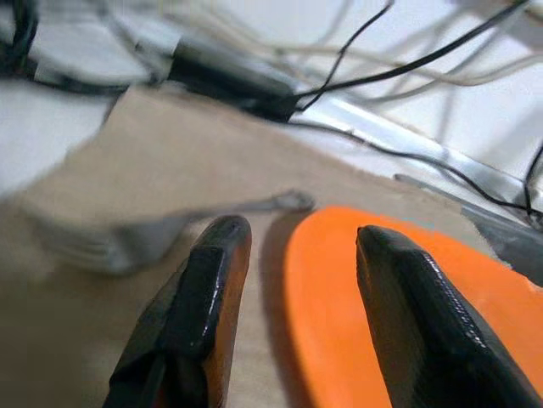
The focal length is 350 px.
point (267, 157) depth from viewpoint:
11.1 inches
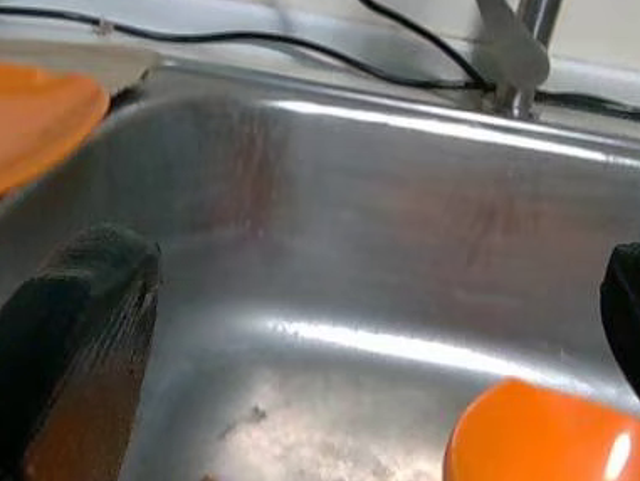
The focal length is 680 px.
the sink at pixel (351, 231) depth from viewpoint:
17.9 inches
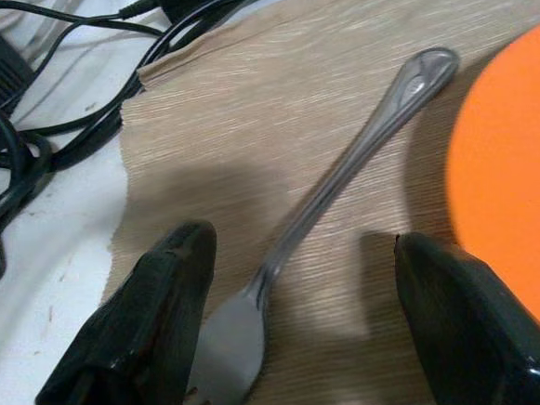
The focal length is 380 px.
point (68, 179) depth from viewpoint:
8.2 inches
